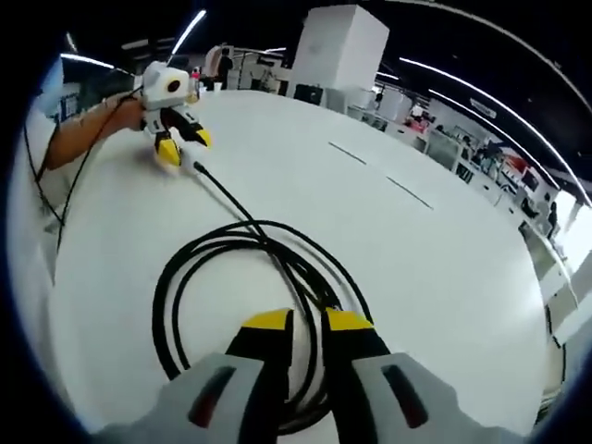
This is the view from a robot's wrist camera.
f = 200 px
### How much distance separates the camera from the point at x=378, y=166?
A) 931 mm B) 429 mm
B) 429 mm

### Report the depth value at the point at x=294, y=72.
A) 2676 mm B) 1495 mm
A) 2676 mm

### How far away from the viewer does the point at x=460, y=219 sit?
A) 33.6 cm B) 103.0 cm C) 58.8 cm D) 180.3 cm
A) 33.6 cm

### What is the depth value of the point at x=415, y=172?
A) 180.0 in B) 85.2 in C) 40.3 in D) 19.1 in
D) 19.1 in

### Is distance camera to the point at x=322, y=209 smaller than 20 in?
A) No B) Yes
B) Yes

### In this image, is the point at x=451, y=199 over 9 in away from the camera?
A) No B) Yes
B) Yes

